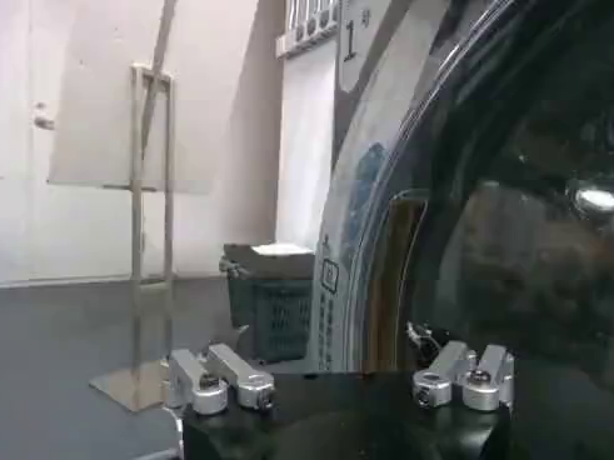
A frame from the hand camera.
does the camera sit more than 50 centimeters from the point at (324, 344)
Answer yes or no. No
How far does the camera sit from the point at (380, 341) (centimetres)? Approx. 26.9 centimeters
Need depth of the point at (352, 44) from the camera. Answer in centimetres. Approx. 33.2 centimeters
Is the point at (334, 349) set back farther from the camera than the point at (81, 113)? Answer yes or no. No
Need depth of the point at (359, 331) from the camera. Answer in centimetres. Approx. 26.8 centimeters
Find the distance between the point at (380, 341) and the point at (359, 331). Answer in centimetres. Approx. 1.6 centimeters
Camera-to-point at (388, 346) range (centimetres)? Approx. 27.0 centimeters
